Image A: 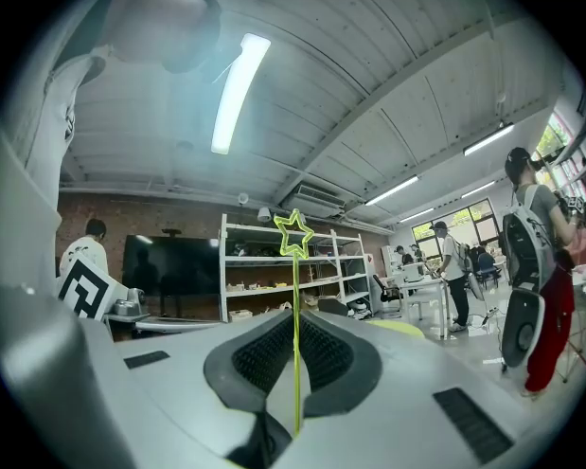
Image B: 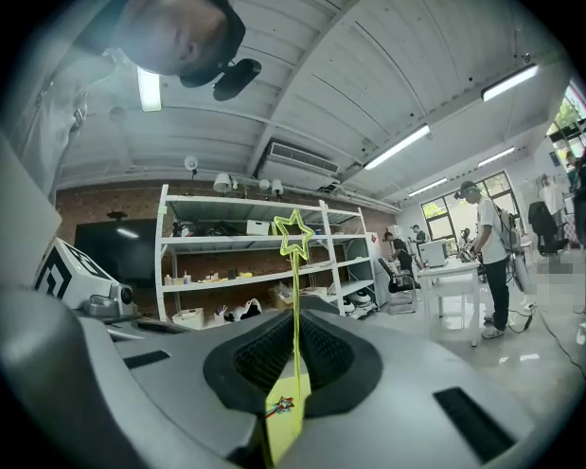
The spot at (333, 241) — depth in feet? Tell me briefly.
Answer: Somewhere near 8.7 feet.
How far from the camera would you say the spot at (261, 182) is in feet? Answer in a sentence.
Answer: I'd estimate 6.1 feet.
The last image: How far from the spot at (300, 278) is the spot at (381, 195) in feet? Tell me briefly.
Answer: Around 12.9 feet.
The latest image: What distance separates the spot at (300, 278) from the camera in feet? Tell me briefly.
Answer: 8.1 feet from the camera.
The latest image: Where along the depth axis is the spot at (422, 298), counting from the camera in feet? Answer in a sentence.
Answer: I'd say 7.2 feet.
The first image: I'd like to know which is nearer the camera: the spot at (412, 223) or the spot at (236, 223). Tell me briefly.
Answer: Looks like the spot at (236, 223).
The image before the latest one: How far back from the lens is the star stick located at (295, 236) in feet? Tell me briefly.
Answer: Looks like 8.4 feet.
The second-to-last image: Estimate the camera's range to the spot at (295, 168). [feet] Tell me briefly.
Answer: Somewhere near 7.2 feet.
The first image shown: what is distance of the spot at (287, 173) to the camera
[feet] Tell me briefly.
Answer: Depth: 8.5 feet.
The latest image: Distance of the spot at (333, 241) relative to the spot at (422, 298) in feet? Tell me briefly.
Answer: roughly 7.7 feet
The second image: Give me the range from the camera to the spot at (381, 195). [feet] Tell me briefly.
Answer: Estimated at 13.9 feet.
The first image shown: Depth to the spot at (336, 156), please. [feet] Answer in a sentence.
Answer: The camera is 7.4 feet from the spot at (336, 156).
